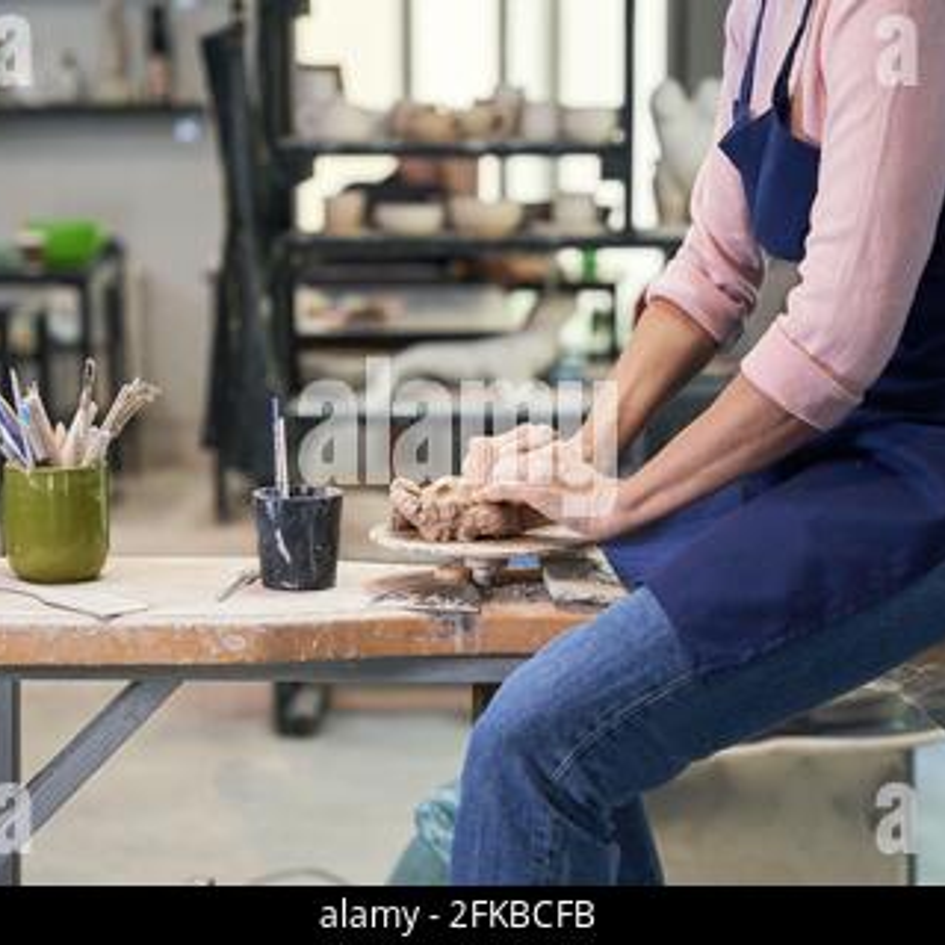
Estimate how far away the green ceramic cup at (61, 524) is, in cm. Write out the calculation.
Opposite edges: (54, 467), (54, 583)
True size across the line of sight ≈ 11.6 cm
Apparent size = 583 − 467 = 116 px
Focal length ≈ 2220 px
Depth = focal length × true size ÷ apparent size = 2220 × 11.6 ÷ 116 = 222.0 cm
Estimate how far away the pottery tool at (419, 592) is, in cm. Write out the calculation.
Opposite edges: (371, 591), (479, 591)
True size across the line of sight ≈ 10.7 cm
Apparent size = 479 − 371 = 108 px
Depth = focal length × true size ÷ apparent size = 2220 × 10.7 ÷ 108 = 219.9 cm
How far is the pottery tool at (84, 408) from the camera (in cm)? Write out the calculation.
Opposite edges: (94, 359), (71, 467)
True size across the line of sight ≈ 11.4 cm
Apparent size = √((94 − 71)² + (467 − 359)²) = 110 px
Depth = focal length × true size ÷ apparent size = 2220 × 11.4 ÷ 110 = 230.1 cm
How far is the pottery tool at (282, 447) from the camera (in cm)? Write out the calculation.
Opposite edges: (277, 396), (283, 499)
True size across the line of sight ≈ 10.3 cm
Apparent size = √((283 − 277)² + (499 − 396)²) = 103 px
Depth = focal length × true size ÷ apparent size = 2220 × 10.3 ÷ 103 = 222.0 cm
